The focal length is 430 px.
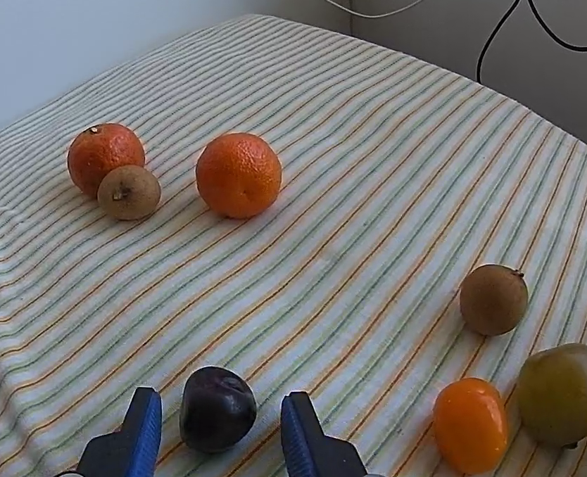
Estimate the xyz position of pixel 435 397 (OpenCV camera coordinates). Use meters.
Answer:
(0.048, 0.050, 0.131)

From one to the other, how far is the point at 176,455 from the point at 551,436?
119mm

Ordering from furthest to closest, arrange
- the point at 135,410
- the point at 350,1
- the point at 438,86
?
the point at 350,1, the point at 438,86, the point at 135,410

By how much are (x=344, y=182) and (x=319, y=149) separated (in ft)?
0.099

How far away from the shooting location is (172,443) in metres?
0.118

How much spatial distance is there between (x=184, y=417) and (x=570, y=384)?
11.6 cm

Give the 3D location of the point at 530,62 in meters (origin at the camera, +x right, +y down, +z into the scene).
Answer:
(0.263, -0.195, 0.392)

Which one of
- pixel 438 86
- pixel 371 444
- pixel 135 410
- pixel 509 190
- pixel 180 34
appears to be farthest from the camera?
pixel 180 34

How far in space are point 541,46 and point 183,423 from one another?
0.474 m

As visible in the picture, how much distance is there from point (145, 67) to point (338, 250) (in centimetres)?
23.7

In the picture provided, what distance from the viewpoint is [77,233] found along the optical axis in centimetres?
18.3

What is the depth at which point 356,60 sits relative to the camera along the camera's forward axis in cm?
29.9

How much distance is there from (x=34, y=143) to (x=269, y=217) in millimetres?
177

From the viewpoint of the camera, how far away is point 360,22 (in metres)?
0.526

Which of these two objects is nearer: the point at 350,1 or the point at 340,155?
the point at 340,155

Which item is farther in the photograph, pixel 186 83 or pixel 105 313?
pixel 186 83

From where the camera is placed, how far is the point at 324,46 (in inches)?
12.49

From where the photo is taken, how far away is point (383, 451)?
0.117 meters

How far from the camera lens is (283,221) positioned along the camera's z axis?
18.9 cm

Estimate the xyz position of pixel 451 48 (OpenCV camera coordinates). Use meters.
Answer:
(0.192, -0.225, 0.454)

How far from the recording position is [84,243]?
0.587 feet

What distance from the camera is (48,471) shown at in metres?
0.106

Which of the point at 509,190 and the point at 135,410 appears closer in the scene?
the point at 135,410
